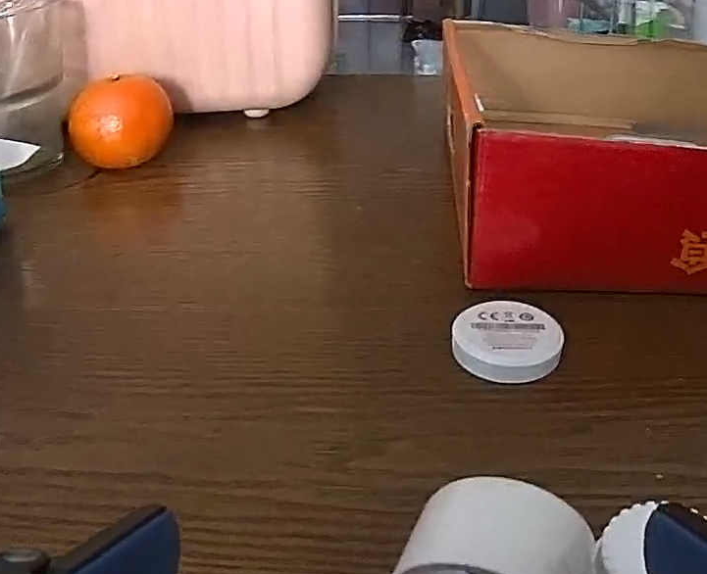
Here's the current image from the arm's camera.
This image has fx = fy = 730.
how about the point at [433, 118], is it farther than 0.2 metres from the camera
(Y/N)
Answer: Y
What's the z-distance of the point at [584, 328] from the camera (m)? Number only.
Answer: 0.275
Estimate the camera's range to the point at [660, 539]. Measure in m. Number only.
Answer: 0.119
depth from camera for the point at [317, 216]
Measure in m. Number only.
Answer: 0.365
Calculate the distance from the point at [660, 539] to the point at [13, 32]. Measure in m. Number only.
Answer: 0.439
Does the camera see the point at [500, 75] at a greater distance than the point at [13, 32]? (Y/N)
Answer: Y
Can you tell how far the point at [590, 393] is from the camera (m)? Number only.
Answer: 0.243
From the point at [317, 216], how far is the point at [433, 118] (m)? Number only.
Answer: 0.167
